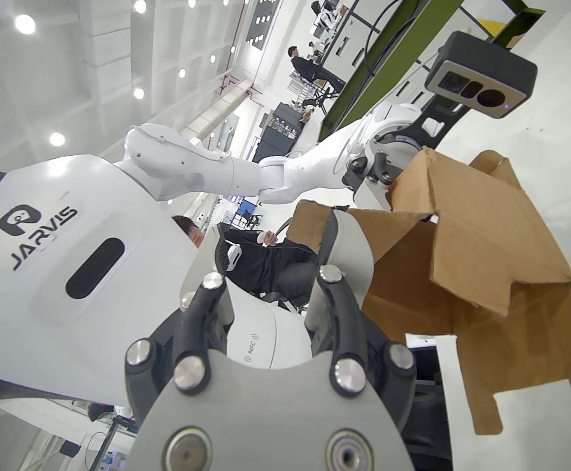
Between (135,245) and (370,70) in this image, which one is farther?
(370,70)

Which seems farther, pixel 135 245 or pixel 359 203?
pixel 135 245

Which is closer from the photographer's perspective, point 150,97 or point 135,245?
point 135,245

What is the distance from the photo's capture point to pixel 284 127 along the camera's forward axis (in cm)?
405.3

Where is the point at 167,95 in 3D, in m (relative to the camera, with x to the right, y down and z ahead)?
(-2.188, -2.669, 4.305)

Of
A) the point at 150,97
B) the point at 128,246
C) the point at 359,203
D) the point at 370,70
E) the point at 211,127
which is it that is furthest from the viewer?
the point at 211,127

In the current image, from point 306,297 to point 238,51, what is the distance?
6624 mm

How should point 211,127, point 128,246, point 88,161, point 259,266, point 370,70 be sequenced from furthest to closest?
point 211,127, point 259,266, point 370,70, point 88,161, point 128,246

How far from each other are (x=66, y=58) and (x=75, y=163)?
3.900m

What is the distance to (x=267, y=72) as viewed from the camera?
5.486m

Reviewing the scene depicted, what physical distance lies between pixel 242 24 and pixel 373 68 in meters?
6.206

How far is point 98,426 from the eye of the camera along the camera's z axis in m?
2.748

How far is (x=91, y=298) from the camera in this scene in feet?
0.679

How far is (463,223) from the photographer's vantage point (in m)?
0.099

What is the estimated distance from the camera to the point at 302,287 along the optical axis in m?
0.958

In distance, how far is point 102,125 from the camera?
3411mm

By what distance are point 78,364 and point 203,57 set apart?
6.052m

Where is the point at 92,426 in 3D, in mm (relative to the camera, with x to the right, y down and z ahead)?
(-2619, 2915, 2765)

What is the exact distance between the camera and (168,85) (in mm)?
4176

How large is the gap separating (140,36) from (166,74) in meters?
0.780

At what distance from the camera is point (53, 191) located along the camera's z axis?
0.211 m

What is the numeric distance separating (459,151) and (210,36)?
598.2 cm

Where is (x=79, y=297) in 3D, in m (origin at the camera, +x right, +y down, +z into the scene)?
(-0.188, 0.070, 0.199)
